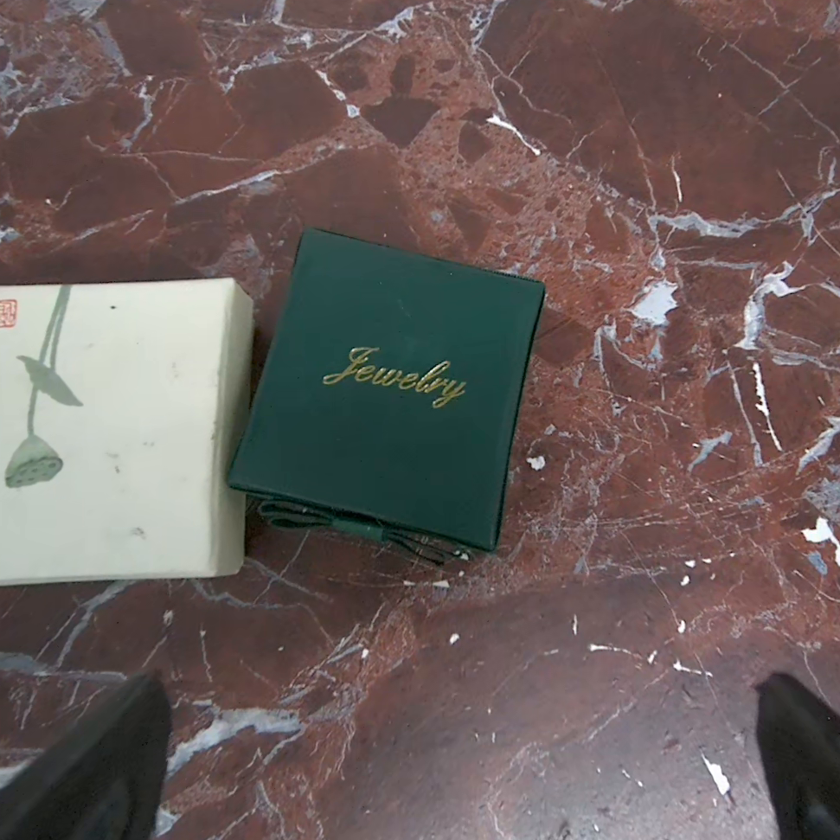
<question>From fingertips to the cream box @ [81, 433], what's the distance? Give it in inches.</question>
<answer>5.8 in</answer>
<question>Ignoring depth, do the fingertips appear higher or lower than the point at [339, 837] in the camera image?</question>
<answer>higher</answer>
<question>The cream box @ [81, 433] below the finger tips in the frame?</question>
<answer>no</answer>
